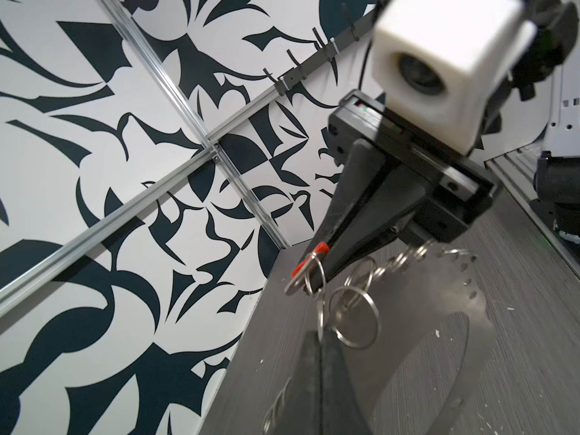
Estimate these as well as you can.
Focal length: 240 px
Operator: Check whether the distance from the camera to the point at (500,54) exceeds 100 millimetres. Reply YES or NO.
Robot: NO.
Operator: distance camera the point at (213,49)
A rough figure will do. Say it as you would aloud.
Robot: Six hundred eighty-five millimetres.
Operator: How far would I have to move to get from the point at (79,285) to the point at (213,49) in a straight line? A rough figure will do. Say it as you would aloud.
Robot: Six hundred six millimetres.
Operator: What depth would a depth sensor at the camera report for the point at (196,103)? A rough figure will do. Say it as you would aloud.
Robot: Seven hundred ninety-two millimetres.
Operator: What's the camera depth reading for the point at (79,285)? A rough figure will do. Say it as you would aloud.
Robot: Five hundred six millimetres.
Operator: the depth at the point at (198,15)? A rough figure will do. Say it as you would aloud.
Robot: Six hundred fifty-one millimetres.
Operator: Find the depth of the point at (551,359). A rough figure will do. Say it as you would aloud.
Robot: Two hundred seventy-eight millimetres.
